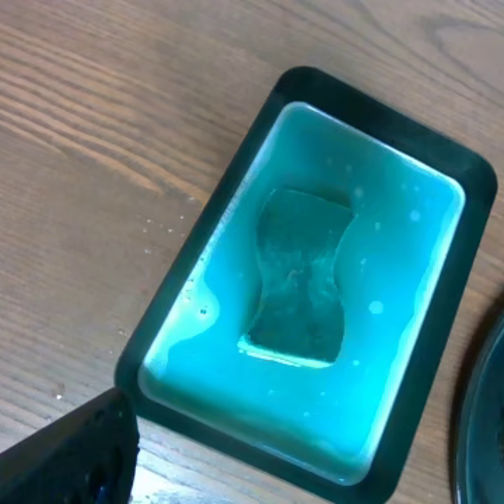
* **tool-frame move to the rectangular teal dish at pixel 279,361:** Left: 27 millimeters; down: 138 millimeters; forward: 183 millimeters
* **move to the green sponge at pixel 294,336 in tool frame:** Left: 15 millimeters; down: 108 millimeters; forward: 173 millimeters
